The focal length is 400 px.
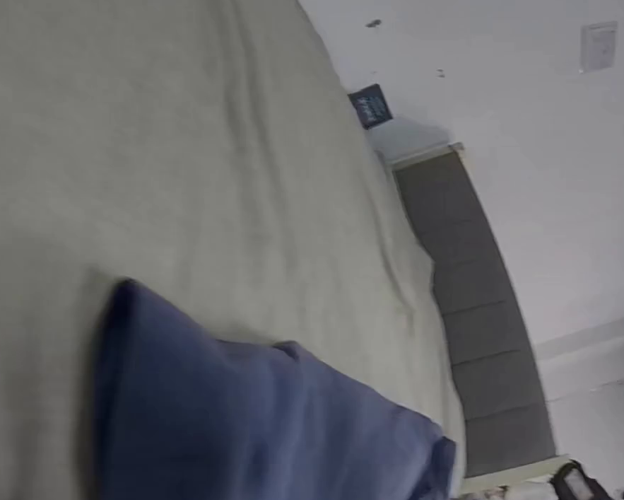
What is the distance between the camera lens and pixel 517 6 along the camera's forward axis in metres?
1.068

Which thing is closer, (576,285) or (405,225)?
(405,225)

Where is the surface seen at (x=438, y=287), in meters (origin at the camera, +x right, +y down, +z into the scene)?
(0.399, 0.109, 1.229)

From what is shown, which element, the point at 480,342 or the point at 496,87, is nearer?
the point at 480,342

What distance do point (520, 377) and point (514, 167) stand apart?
1.115 meters

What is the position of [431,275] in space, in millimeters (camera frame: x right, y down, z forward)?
(376, 72, 1234)

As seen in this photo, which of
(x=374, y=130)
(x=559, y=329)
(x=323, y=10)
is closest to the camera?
(x=323, y=10)

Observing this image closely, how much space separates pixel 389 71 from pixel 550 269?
213.4 centimetres

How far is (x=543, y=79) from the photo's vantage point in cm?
132.3

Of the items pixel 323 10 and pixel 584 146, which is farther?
pixel 584 146

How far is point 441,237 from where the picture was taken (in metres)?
1.320

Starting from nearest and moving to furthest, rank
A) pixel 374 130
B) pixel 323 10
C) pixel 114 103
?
1. pixel 114 103
2. pixel 323 10
3. pixel 374 130

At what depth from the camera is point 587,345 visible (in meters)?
3.638

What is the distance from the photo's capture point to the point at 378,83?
1314 mm

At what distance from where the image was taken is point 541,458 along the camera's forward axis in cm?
86.3

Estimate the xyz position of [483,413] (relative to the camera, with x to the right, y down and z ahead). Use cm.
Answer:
(48.2, 43.3, 98.5)

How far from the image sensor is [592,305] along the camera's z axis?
326.2 cm

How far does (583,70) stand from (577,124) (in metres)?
0.308

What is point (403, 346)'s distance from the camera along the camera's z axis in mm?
603

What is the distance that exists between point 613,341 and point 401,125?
394.3cm

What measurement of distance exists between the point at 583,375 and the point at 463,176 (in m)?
3.860

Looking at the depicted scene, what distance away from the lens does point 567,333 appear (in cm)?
378.8

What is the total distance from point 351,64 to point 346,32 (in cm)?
12.2
